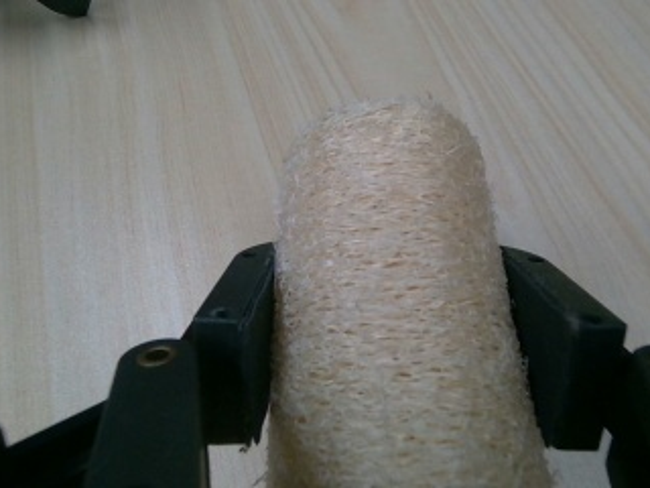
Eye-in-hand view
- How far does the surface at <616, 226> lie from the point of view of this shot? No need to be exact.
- Approx. 14 cm.
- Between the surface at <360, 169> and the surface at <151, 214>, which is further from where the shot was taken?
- The surface at <151, 214>.
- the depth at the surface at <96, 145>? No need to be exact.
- Approx. 17 cm.
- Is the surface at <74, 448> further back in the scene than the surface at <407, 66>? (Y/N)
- N.
